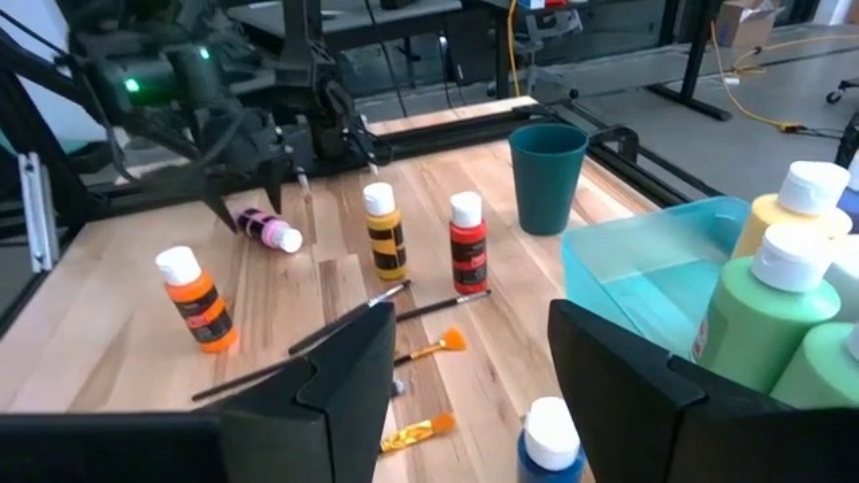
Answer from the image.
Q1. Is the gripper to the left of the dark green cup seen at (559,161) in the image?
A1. yes

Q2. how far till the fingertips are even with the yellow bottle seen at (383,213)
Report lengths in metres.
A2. The yellow bottle seen at (383,213) is 0.299 metres ahead.

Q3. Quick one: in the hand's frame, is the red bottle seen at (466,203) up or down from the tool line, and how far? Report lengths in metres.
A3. The gripper's vertical error to the red bottle seen at (466,203), expressed in its own frame, is 0.046 metres down.

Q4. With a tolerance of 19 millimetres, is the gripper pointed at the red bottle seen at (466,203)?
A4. no

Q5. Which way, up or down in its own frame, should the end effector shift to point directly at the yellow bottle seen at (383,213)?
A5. In the gripper's own frame, the vertical direction toward the yellow bottle seen at (383,213) is down.

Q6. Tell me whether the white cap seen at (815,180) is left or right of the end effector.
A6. Right, I think.

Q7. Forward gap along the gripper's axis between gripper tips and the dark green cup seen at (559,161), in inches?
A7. That'd be 13.1 inches.

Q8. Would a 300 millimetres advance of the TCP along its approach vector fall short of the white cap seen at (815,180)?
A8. no

